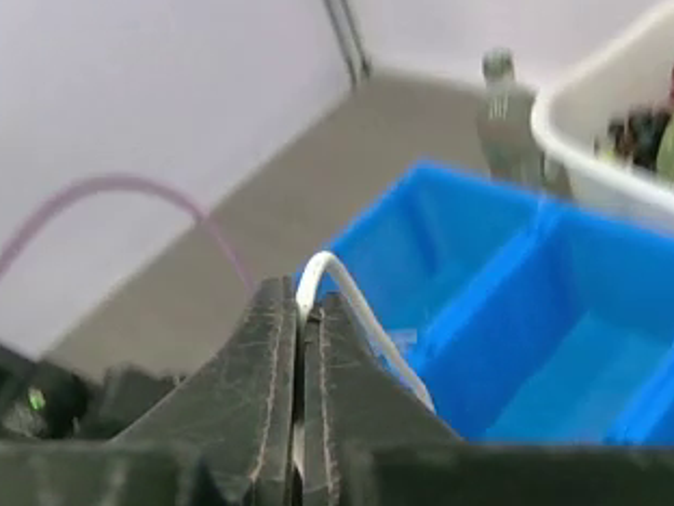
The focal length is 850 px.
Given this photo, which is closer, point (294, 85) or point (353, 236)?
point (353, 236)

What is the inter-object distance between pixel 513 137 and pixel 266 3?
45.2 cm

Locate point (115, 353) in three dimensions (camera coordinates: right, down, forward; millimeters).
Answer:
(-230, 104, 880)

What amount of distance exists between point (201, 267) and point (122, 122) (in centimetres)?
20.2

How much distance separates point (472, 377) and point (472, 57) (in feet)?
1.793

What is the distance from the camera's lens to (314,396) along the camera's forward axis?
9.5 centimetres

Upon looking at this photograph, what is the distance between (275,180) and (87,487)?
100.2 centimetres

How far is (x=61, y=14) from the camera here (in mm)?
896

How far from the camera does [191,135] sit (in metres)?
1.057

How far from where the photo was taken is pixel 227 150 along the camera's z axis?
3.614 ft

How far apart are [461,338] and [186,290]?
398mm

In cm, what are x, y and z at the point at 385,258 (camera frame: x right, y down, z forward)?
(4.3, 0.4, 76.0)

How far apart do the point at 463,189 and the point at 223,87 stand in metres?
0.450

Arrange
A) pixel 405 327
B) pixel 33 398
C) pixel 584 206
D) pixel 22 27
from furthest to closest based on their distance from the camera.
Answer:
pixel 22 27
pixel 405 327
pixel 584 206
pixel 33 398

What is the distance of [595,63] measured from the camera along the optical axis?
750mm

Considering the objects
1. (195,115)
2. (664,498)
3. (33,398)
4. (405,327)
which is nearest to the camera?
(664,498)

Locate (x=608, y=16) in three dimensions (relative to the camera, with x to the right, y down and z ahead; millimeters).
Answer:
(285, -249, 882)

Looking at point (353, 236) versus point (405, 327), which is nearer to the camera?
point (353, 236)

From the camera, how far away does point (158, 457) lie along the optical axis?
3.9cm

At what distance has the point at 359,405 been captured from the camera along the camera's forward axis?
0.302 feet

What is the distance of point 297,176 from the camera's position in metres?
1.022

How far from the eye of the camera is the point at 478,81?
41.64 inches

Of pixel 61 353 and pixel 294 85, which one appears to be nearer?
pixel 61 353
